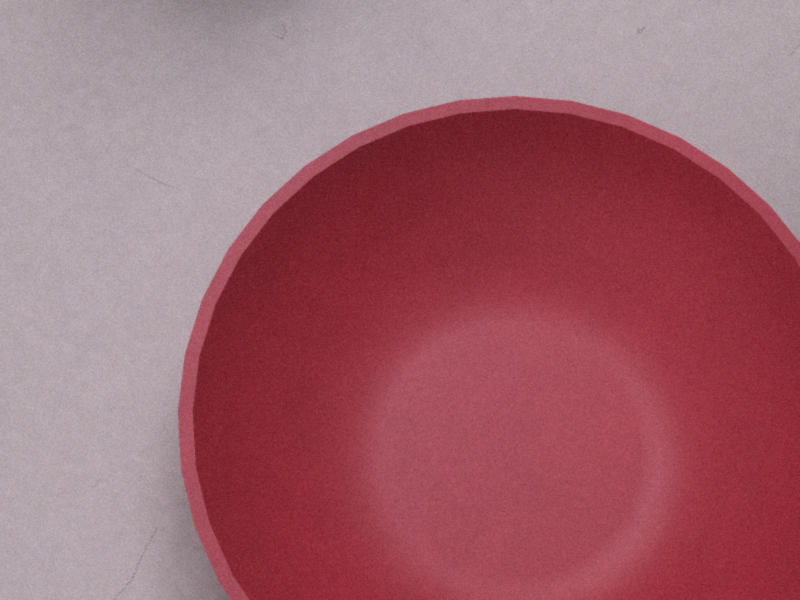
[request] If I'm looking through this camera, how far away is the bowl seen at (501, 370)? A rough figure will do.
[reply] 45 cm.
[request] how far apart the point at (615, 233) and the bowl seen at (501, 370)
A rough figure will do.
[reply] 4 cm.
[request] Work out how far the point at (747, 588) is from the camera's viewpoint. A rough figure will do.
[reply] 41 cm.
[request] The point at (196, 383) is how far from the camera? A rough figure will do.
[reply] 41 cm.
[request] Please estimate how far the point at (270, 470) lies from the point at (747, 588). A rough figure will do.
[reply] 10 cm.
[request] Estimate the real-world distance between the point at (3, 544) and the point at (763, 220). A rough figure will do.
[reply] 18 cm.
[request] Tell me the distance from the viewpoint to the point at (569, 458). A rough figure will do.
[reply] 44 cm.
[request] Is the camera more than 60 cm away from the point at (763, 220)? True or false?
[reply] False.
